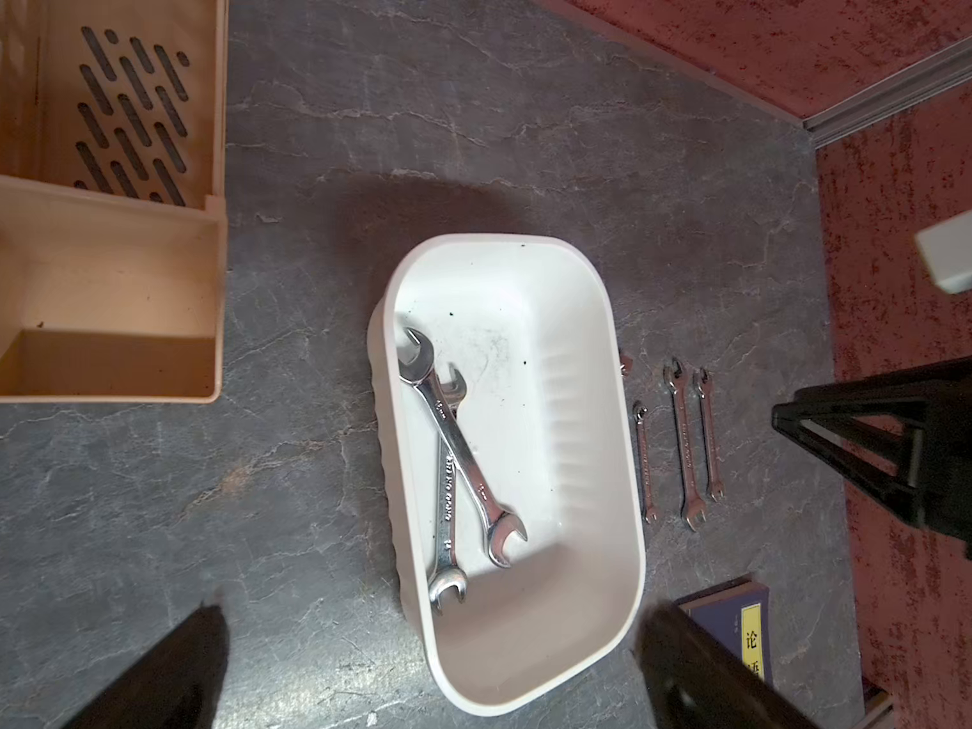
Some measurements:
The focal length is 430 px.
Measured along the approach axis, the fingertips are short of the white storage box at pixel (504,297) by 10.1 inches.
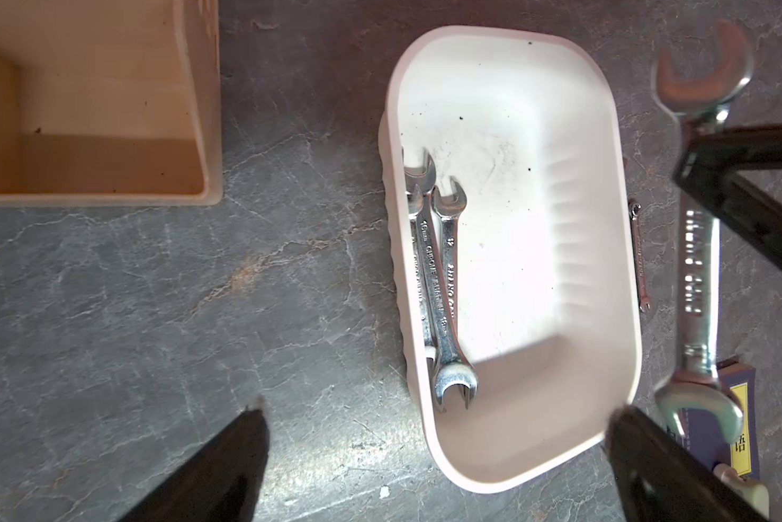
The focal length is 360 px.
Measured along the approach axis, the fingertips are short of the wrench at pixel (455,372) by 4.5 inches.
